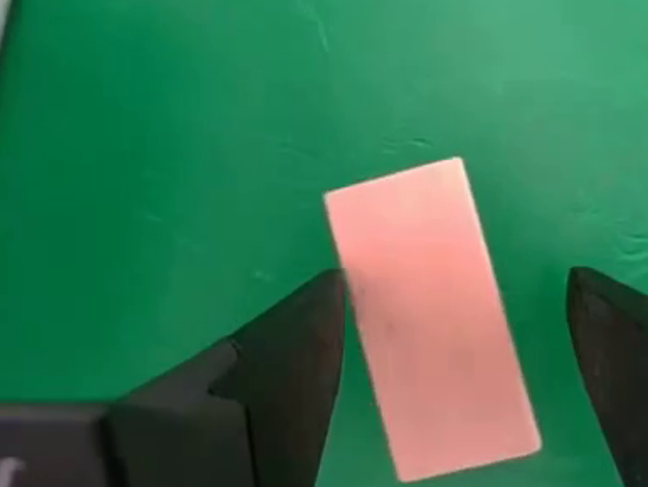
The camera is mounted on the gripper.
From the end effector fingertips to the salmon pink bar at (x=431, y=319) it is 0.8 centimeters.
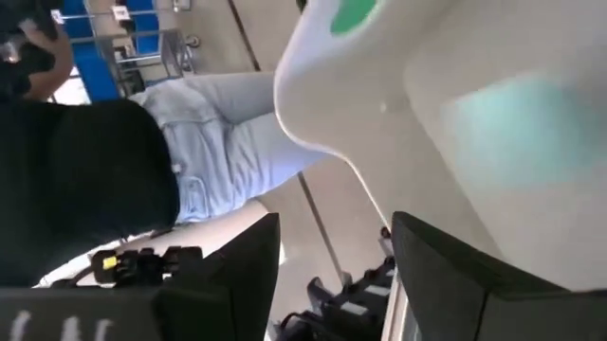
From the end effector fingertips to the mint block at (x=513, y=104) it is 10.0 centimeters.
